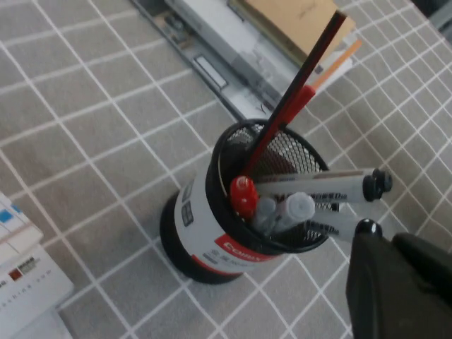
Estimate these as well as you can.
between the red-capped pen and the tan notebook which is further from camera
Reply in plain English. That would be the tan notebook.
What's the 3D distance the white card at (21, 279) to the tan notebook at (282, 21) (cm)? A rough figure will do. Reply in plain English. Approximately 35 cm.
What distance separates the red-capped pen at (241, 195) from the tall dark-red pencil at (300, 85) (cm)? A rough figure will do. Reply in plain English. 7 cm
